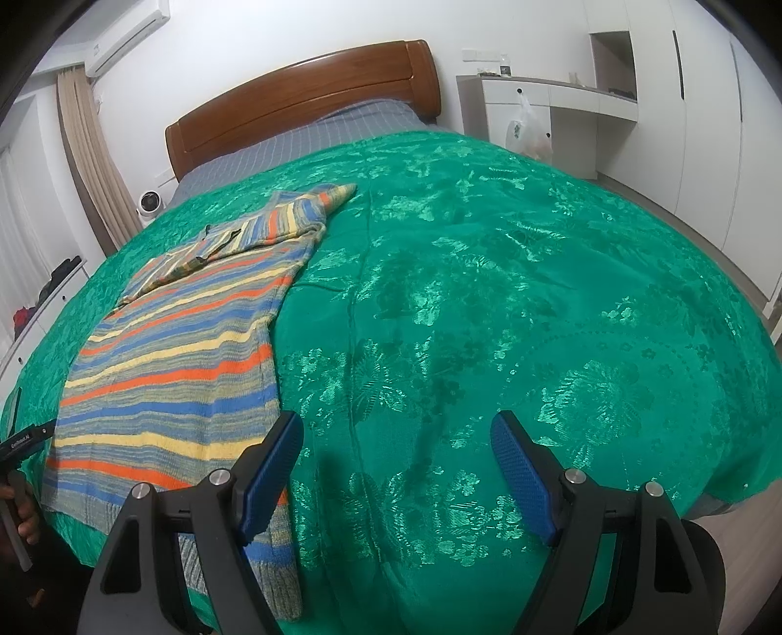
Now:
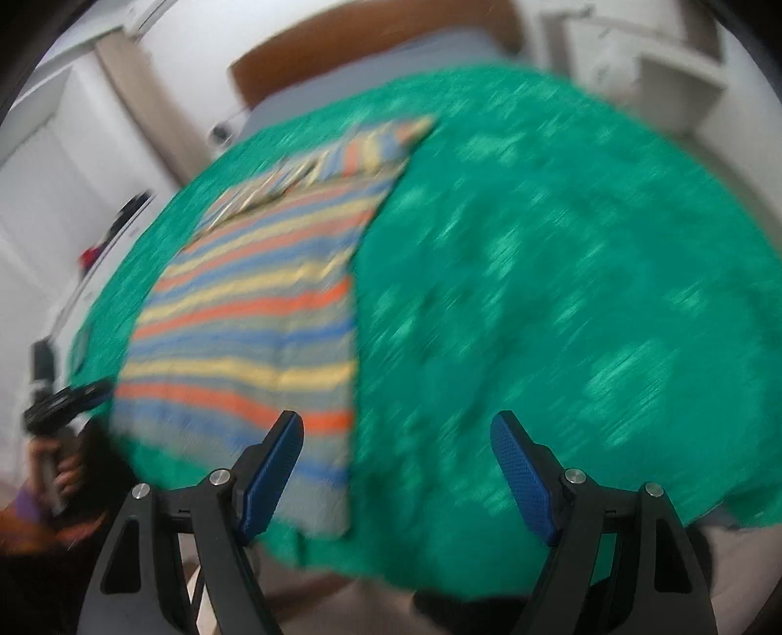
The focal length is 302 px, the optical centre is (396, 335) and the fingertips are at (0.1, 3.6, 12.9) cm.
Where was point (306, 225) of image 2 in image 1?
[227, 291]
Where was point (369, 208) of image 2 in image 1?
[289, 272]
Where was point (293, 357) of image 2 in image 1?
[219, 424]
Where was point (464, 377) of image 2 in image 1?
[402, 431]
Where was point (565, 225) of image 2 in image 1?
[490, 267]
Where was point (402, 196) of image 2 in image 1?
[324, 257]
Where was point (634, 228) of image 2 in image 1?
[559, 260]
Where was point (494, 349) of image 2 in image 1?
[432, 397]
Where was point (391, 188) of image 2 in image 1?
[312, 250]
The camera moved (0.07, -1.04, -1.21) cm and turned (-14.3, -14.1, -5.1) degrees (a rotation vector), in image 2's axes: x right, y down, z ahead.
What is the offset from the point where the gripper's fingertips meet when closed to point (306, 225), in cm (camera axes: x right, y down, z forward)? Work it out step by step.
Match in image 1: (227, 291)
Lens distortion: too large to triangulate
Depth ~ 27.4 cm
Right of the camera ~ -8.9 cm
Down from the camera ~ -10.9 cm
Offset = (right, down, depth) - fingertips = (-8.9, -10.9, 27.4) - (0.1, 3.6, 12.9) = (-9.0, -14.5, 14.5) cm
Is that point where the fingertips would close? no
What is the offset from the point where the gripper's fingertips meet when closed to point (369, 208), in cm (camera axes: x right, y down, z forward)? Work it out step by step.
Match in image 1: (289, 272)
Lens distortion: too large to triangulate
Depth ~ 25.0 cm
Right of the camera ~ -2.4 cm
Down from the camera ~ -11.3 cm
Offset = (right, down, depth) - fingertips = (-2.4, -11.3, 25.0) - (0.1, 3.6, 12.9) = (-2.5, -14.9, 12.1) cm
Is that point where the fingertips would close? no
